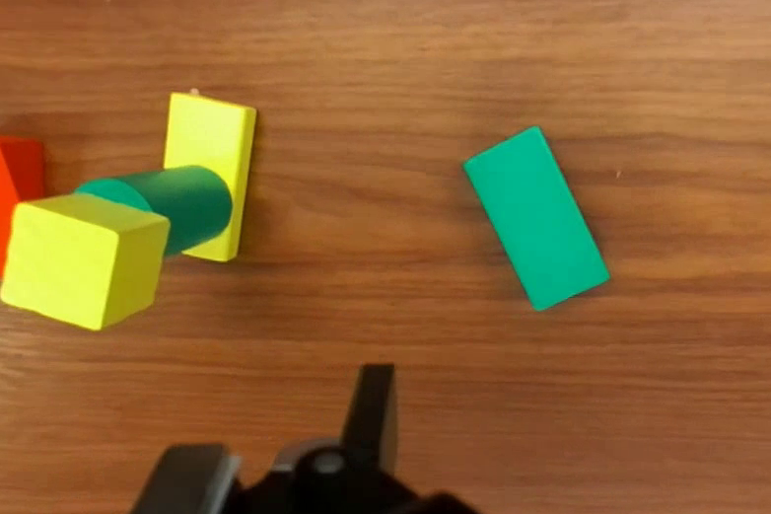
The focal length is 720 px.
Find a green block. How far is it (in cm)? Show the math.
Location: (515, 174)
Opposite edges: (500, 144), (574, 295)
Span in the image = sqrt((574 - 500)^2 + (295 - 144)^2) = 168 px
True span ≈ 5.8 cm
Depth = focal length * true span / span in the image = 720 * 5.8 / 168 = 24.9 cm
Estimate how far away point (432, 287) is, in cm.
28.9
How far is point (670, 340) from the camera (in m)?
0.285
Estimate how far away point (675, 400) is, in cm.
29.0
